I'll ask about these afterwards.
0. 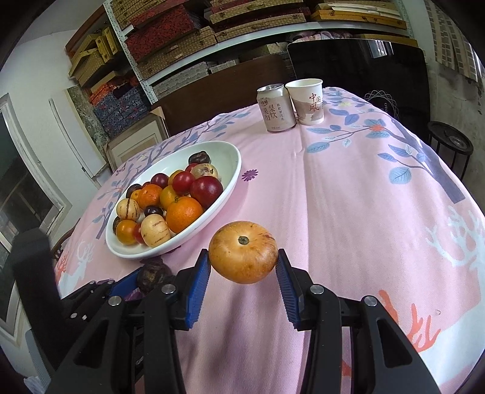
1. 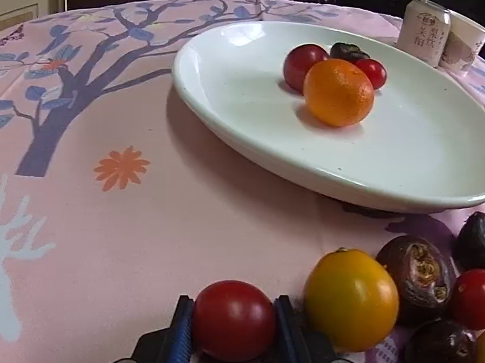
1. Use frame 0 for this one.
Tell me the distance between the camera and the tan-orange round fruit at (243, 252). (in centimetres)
The camera depth at the tan-orange round fruit at (243, 252) is 10.9 centimetres.
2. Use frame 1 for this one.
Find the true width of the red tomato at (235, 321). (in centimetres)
The physical width of the red tomato at (235, 321) comes out to 2.7 centimetres.
